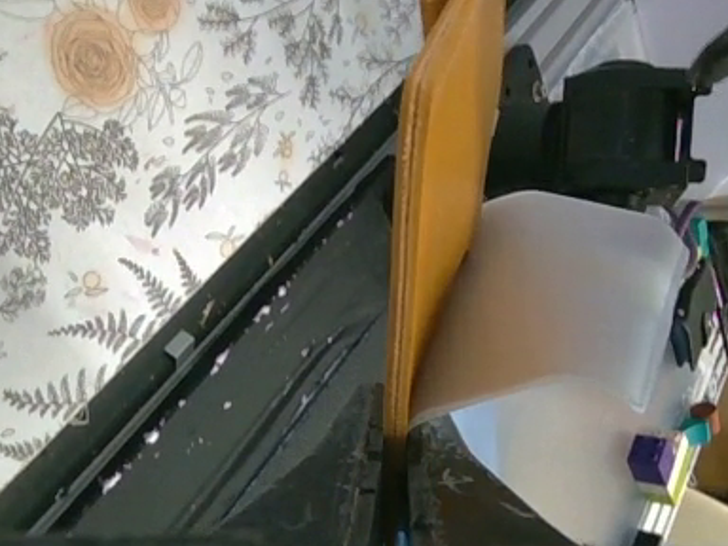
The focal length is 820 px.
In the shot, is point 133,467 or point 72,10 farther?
point 133,467

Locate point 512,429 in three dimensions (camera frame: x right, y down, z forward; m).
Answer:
(0.112, 0.117, 0.601)

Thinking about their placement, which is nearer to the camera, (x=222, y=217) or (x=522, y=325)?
(x=522, y=325)

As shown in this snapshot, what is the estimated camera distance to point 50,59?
327 mm

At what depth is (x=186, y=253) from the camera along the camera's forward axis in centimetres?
37.7

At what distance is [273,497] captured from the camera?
0.300 ft

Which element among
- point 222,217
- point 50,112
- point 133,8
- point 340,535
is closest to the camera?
point 340,535

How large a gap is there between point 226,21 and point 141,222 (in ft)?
0.35

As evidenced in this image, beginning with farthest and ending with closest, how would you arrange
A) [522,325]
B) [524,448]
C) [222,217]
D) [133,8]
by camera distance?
[524,448] > [222,217] > [133,8] > [522,325]

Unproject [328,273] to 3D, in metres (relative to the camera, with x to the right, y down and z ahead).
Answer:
(-0.018, 0.001, 0.448)

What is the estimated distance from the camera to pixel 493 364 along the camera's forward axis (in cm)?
12.0

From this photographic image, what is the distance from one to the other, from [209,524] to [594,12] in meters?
0.53

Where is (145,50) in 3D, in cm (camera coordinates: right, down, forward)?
(-9.4, -9.6, 35.9)

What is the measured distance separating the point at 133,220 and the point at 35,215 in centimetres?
4.4

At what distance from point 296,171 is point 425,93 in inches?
12.64

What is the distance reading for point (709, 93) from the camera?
43.4cm

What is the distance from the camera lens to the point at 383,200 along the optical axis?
48.2 centimetres

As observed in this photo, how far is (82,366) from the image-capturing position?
0.34 metres

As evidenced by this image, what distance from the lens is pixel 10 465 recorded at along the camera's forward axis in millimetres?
317

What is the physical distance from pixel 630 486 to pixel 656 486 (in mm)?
26

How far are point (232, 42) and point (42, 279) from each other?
0.15m

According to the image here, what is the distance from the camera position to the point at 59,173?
330mm
